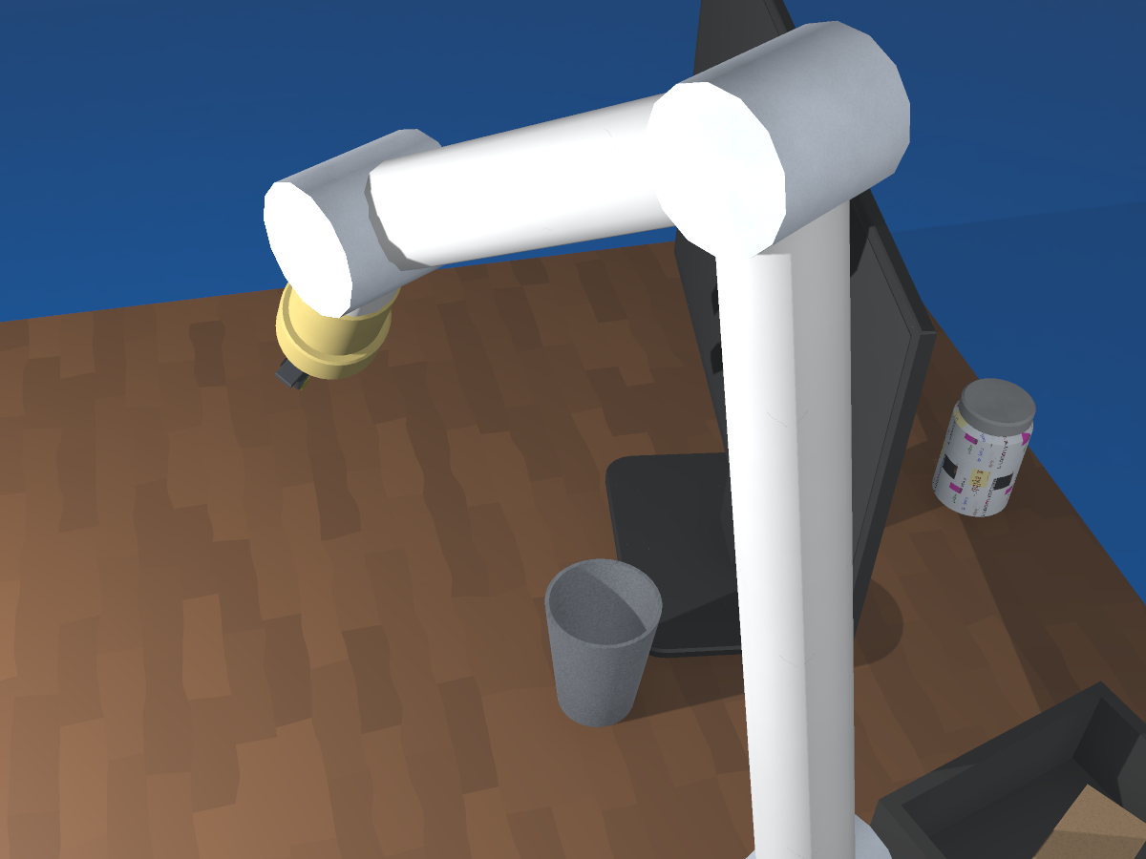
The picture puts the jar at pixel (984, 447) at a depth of 114.2 centimeters.
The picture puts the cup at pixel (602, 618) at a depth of 103.4 centimeters.
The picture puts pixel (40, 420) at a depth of 124.4 centimeters.
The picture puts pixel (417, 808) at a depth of 96.7 centimeters.
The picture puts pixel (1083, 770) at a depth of 100.9 centimeters.
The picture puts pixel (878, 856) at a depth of 75.1 centimeters.
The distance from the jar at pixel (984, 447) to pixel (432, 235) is 66.5 centimeters.
